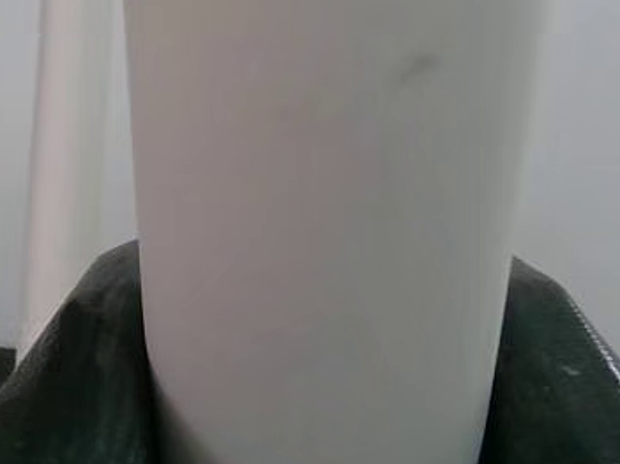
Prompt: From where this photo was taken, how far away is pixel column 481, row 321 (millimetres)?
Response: 63 millimetres

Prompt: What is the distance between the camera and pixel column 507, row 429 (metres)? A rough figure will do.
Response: 0.06 metres

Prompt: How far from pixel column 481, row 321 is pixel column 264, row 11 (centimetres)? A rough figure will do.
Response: 3 centimetres

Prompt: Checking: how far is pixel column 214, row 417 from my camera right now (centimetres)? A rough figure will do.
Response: 6 centimetres

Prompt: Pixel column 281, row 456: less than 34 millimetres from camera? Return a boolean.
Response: False

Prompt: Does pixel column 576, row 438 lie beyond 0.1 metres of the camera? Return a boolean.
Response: False

